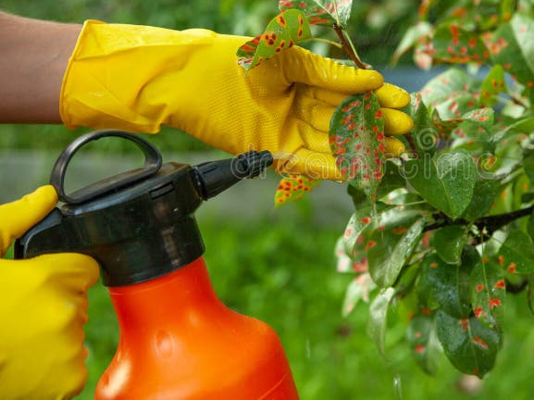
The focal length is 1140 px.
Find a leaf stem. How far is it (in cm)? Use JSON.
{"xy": [348, 45], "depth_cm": 79.3}
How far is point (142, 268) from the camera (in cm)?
78.7
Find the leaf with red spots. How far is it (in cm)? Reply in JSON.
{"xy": [359, 142], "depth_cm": 76.6}
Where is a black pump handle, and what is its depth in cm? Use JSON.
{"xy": [111, 181], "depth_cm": 79.2}
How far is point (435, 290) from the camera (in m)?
0.848
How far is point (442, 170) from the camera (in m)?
0.781
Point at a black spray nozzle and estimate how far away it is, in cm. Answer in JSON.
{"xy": [135, 212], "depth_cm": 77.3}
